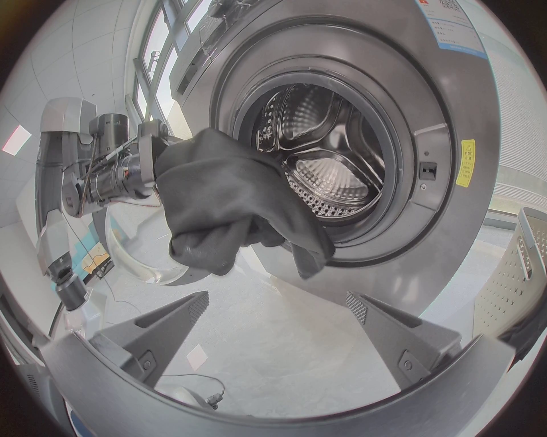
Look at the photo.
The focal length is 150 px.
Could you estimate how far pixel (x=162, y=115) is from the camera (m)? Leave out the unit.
1.721
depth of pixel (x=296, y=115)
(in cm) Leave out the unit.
46.2
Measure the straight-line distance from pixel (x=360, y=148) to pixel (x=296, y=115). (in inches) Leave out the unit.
10.0
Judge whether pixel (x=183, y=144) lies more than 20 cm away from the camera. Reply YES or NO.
NO
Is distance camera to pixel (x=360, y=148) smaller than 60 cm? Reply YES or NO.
YES
